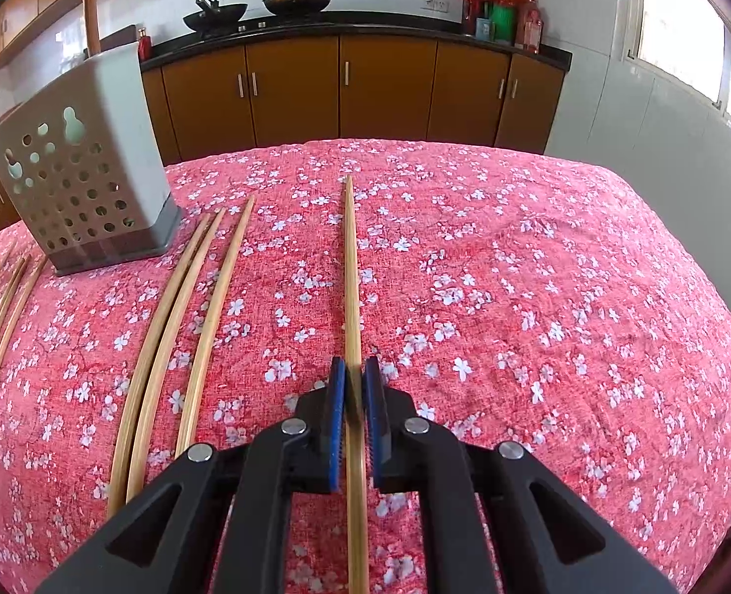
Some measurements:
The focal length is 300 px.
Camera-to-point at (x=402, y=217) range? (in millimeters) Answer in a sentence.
From the viewpoint of this photo, the point at (x=402, y=217) is 210 mm away.
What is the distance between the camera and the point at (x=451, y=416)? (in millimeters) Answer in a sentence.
The z-distance from the camera to the point at (x=451, y=416) is 119 mm.
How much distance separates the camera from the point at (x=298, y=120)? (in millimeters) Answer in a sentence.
In this image, the depth of the point at (x=298, y=120) is roughly 1156 mm.
